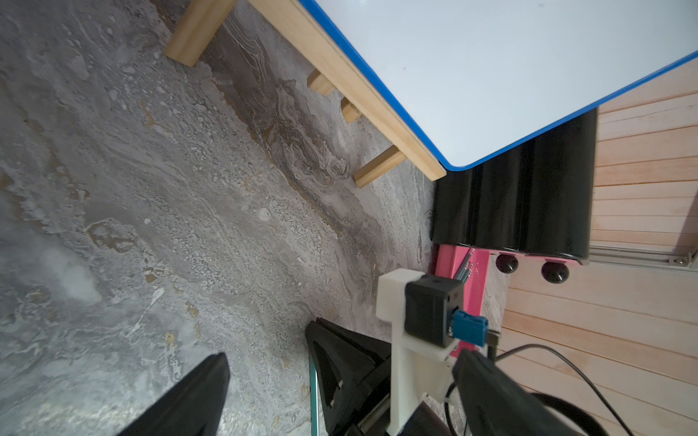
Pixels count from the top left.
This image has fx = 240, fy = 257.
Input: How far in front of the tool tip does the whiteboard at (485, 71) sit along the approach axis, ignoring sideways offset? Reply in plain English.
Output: Estimated 4.3 inches.
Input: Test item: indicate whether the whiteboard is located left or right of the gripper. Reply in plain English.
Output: Right, as far as I can tell.
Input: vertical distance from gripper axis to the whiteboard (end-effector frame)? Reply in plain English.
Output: 3.8 inches up relative to the gripper axis.
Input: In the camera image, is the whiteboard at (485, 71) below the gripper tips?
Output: No.
